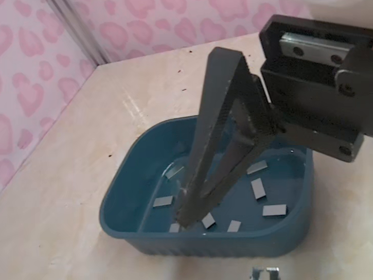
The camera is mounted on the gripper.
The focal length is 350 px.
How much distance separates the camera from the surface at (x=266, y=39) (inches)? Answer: 6.5 inches
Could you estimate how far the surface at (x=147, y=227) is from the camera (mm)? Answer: 459 millimeters
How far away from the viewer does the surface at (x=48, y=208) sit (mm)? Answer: 593 millimeters
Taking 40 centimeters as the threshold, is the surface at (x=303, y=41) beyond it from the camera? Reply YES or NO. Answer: NO
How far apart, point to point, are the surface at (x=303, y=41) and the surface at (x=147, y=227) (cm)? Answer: 35.4 centimeters
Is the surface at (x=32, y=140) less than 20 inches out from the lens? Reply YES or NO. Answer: NO
